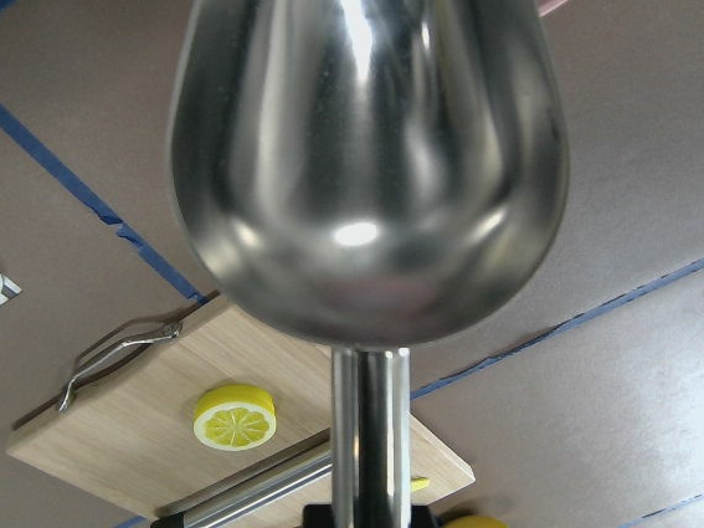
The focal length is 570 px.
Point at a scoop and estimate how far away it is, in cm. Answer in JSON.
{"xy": [366, 143], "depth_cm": 9.3}
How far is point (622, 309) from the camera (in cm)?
44.4
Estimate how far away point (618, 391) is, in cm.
51.1
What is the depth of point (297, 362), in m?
0.41
